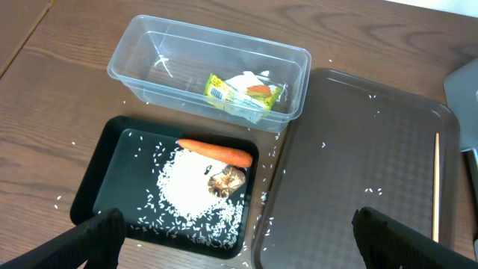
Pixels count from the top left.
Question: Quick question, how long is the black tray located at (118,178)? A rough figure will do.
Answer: 28cm

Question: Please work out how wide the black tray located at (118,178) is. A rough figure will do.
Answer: 20cm

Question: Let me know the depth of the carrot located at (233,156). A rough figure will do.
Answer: 41cm

